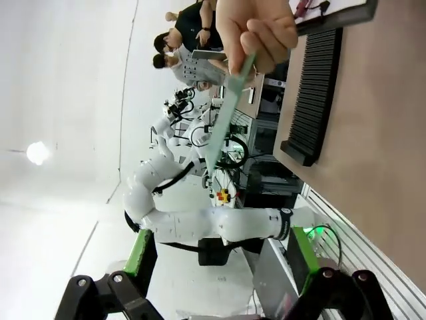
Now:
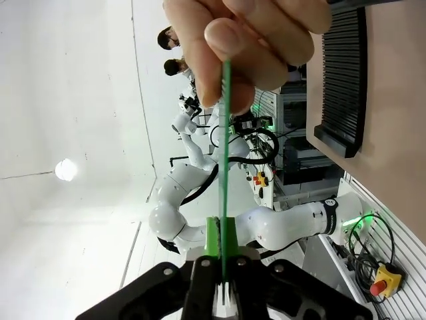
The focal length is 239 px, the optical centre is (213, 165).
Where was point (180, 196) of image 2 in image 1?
[154, 182]
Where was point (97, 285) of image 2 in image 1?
[46, 273]
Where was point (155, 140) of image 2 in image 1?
[127, 144]
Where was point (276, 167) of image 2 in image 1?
[240, 186]
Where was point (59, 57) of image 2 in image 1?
[55, 41]
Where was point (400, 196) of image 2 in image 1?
[346, 197]
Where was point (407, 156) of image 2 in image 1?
[355, 164]
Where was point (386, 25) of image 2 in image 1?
[353, 63]
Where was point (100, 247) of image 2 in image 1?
[55, 237]
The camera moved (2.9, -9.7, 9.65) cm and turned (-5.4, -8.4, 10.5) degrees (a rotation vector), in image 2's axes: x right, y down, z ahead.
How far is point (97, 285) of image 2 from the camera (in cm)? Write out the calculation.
Same point in image 1: (46, 273)
Lens distortion: too large to triangulate
Depth ~ 276.8 cm
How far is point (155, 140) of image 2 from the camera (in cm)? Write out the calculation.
Same point in image 1: (127, 144)
Lens distortion: too large to triangulate
Depth ~ 515.8 cm
